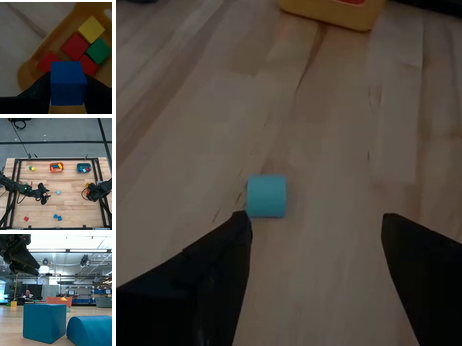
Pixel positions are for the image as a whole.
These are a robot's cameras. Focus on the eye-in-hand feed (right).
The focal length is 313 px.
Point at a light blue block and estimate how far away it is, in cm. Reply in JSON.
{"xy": [267, 196], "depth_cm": 23.4}
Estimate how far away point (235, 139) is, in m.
0.282
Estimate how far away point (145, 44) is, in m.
0.346
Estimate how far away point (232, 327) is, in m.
0.084
